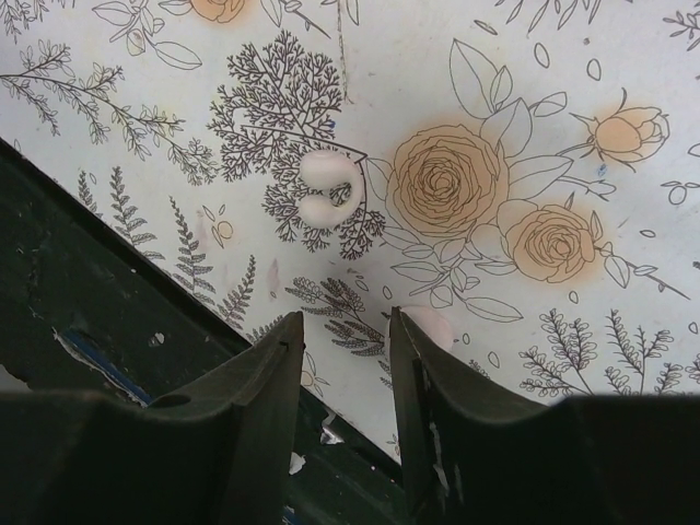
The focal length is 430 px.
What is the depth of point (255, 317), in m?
0.189
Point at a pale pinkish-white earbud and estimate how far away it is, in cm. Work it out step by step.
Pixel: (324, 170)
Opposite edges: (330, 228), (332, 151)
Apparent size = sqrt((332 - 330)**2 + (228 - 151)**2) = 77 px
Actual size ~ 2.7 cm
Distance from the camera = focal length * actual size / apparent size = 430 * 2.7 / 77 = 15.1 cm
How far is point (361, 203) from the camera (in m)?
0.158
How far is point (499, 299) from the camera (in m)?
0.155
